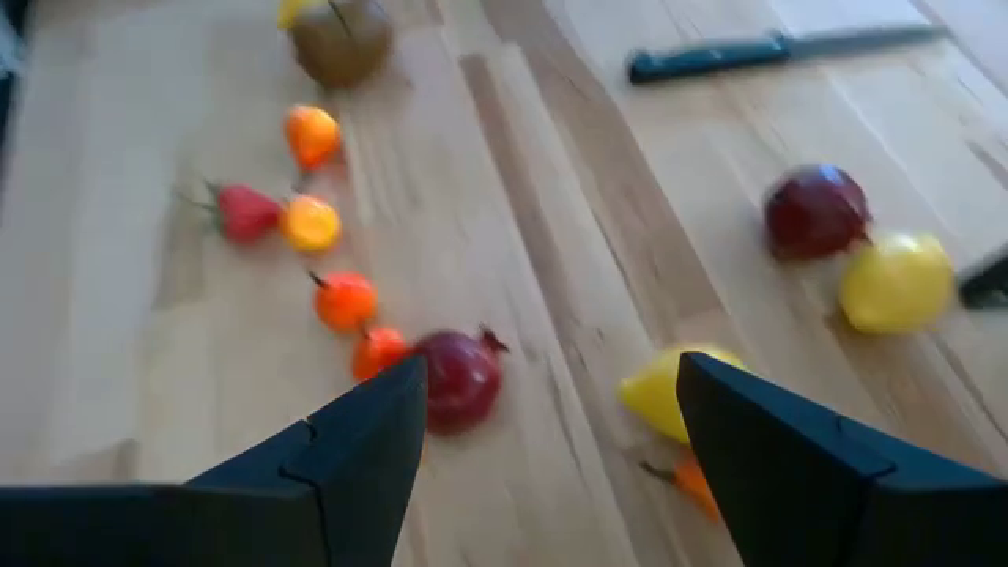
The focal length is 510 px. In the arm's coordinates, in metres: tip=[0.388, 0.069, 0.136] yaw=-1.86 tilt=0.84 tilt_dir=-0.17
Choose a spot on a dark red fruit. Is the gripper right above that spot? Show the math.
Dark red fruit: pixel (459, 378)
Where the gripper would land: (578, 466)
Error right in the image ≈ -0.049 m
Error up in the image ≈ 0.031 m
Image right, in the arm's axes = (cos(yaw), sin(yaw)) = (cos(-1.86), sin(-1.86)) = (-0.285, -0.958)
Image up, in the arm's axes = (-sin(yaw), cos(yaw)) = (0.958, -0.285)
Move = error right × image right + error up × image up = -0.049 × (-0.285, -0.958) + 0.031 × (0.958, -0.285) = (0.044, 0.038) m
Goal = tip + move = (0.388, 0.069) + (0.044, 0.038) = (0.432, 0.107) m
Distance to move = √(0.044² + 0.038²) = 0.058 m
Lined up (within 0.02 m)? 0.058 ≥ 0.02, so no
